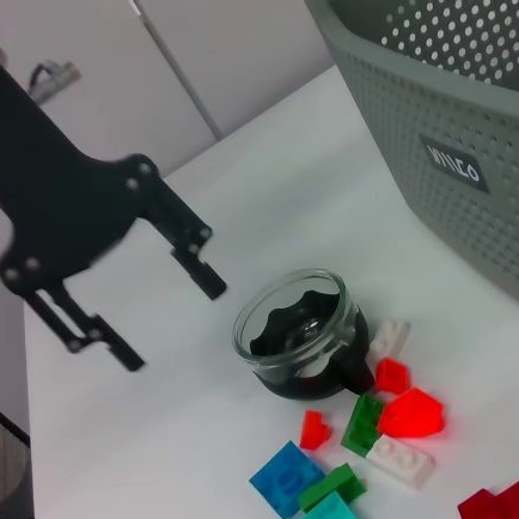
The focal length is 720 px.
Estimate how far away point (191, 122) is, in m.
0.778
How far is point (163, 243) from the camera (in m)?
0.675
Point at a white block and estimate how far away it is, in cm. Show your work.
Location: (400, 461)
Opposite edges: (372, 447), (428, 476)
Size in the image = √((428 - 372)² + (476 - 447)²) = 63 px
True size ≈ 3.3 cm
Distance = focal length · true size / size in the image = 720 · 3.3 / 63 = 37.7 cm
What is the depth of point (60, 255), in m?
0.369
